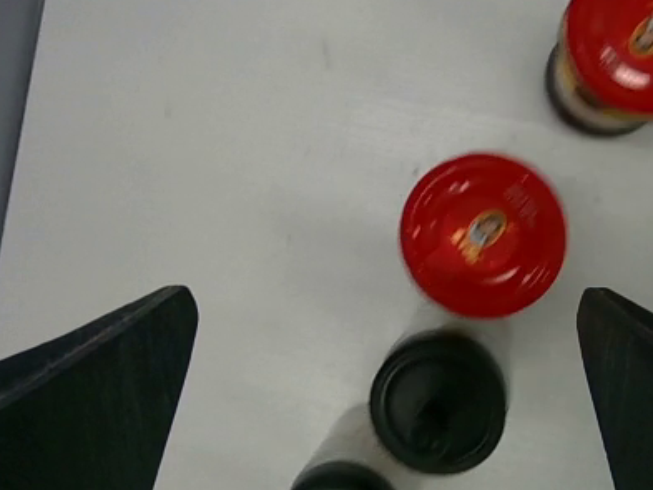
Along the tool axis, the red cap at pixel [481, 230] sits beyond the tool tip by 7.9 centimeters.
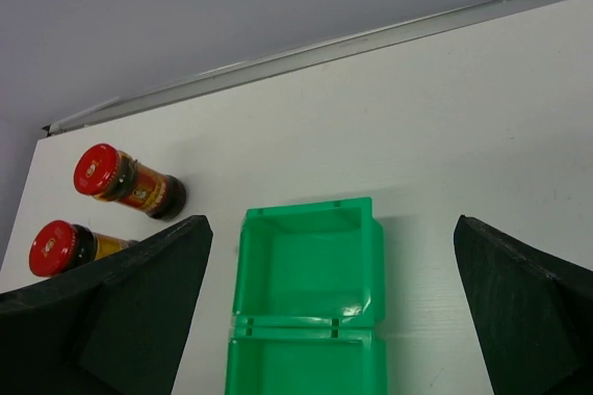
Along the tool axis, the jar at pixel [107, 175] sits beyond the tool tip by 22.1 centimeters.
